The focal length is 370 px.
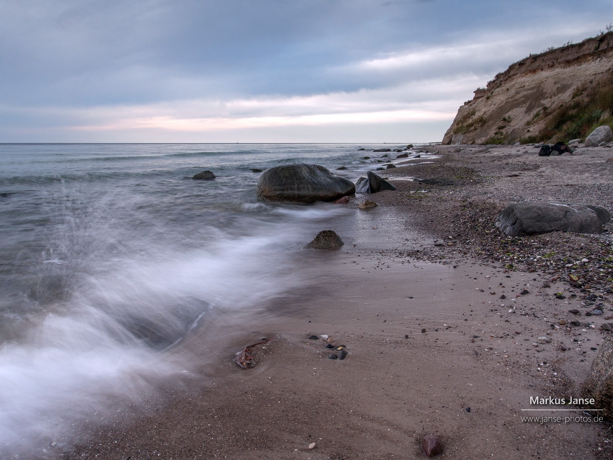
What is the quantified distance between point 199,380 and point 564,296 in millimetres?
2918

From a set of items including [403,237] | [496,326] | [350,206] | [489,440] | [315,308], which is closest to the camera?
[489,440]

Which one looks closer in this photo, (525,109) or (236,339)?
(236,339)

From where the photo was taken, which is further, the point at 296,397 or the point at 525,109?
the point at 525,109

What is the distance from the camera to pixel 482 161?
50.0 ft

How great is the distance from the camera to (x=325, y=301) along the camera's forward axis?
359 cm

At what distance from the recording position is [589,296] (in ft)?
9.83

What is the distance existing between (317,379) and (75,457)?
137cm

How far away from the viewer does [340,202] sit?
361 inches

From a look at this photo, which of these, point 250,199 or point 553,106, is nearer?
point 250,199

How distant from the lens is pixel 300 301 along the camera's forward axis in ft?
12.0

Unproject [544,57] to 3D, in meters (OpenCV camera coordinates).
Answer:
(16.64, -12.07, 26.17)

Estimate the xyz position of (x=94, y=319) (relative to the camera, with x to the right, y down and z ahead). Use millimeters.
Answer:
(-2089, 879, 3593)

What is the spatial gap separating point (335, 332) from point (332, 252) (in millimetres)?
2231

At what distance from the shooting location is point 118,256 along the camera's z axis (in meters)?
5.58

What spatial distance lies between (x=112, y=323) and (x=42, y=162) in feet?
89.0

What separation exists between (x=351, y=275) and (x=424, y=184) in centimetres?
729

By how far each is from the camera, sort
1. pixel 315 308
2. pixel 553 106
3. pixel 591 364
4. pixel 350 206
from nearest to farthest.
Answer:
pixel 591 364, pixel 315 308, pixel 350 206, pixel 553 106

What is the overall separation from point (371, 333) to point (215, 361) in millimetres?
1199

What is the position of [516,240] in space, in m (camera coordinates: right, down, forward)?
(2.55, 0.13, 4.55)

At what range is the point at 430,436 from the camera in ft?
5.86

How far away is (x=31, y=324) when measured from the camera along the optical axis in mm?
3383

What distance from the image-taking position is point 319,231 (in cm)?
665
